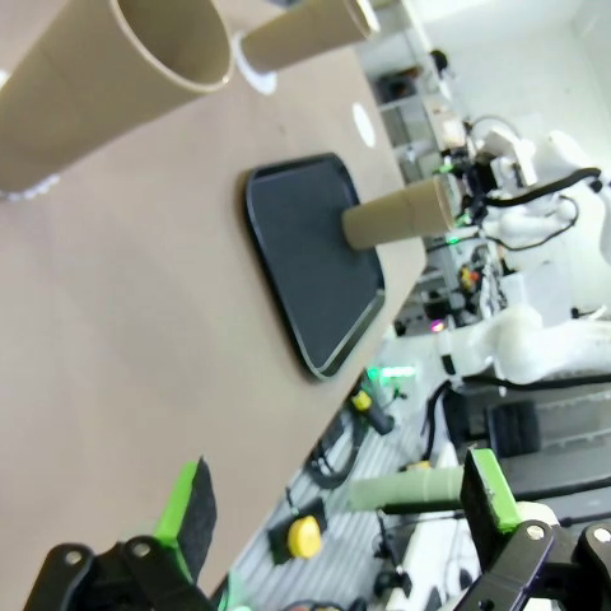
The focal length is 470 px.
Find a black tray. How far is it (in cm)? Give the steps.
Position in the image: (326, 283)
Edge pixels: (286, 164), (351, 350)
Apparent size = sqrt((351 - 286)^2 + (350 - 164)^2) = 197 px
Physical size: about 26.1 cm
Distance = focal length * physical size / apparent size = 470 * 26.1 / 197 = 62.3 cm
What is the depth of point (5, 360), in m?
0.23
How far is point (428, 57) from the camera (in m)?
2.92
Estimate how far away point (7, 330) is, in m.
0.24
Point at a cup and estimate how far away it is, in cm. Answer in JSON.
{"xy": [113, 64], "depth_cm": 16.3}
